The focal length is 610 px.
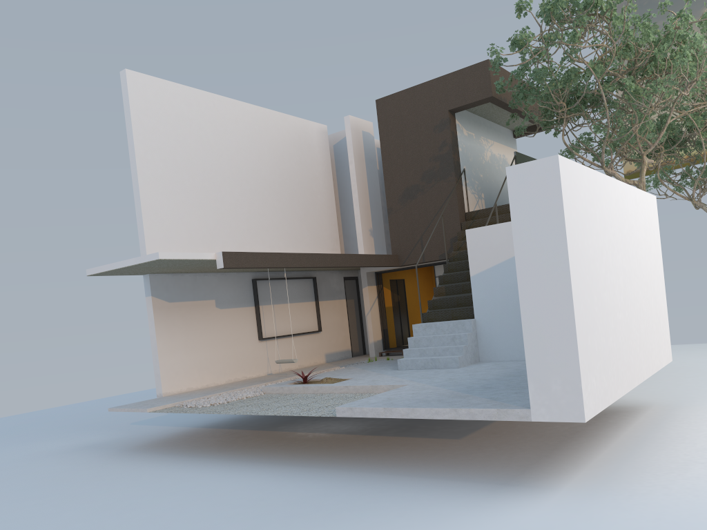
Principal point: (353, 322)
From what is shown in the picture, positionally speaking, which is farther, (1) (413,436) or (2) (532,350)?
(1) (413,436)

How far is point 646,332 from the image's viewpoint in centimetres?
753

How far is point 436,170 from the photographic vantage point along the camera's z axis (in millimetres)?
12888

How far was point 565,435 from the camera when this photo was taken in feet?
25.1

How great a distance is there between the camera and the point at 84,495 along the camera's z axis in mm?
7265

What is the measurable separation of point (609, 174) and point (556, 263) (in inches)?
245

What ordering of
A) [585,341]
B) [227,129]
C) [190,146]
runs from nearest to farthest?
1. [585,341]
2. [190,146]
3. [227,129]

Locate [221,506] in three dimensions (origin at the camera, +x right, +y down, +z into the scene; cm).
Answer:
(-134, 187, 620)

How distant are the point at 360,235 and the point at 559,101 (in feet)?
17.9

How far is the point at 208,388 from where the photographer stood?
11.5 metres

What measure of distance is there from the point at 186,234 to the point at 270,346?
2.98 metres

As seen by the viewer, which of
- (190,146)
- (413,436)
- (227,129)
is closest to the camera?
(413,436)

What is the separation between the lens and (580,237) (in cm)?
566

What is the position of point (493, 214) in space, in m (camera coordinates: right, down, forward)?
(2.86, -2.20, 12.48)

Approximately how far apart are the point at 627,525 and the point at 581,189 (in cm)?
304

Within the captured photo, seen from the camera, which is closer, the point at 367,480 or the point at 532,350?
the point at 532,350

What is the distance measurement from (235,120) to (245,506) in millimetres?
9028

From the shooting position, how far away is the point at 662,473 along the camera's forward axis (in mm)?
5753

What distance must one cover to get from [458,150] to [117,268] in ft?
24.1

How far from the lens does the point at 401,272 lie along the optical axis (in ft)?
51.9

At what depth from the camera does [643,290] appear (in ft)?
24.8

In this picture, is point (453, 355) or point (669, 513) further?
point (453, 355)

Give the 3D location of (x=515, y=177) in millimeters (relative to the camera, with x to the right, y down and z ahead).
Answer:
(1475, -1327, 5554)
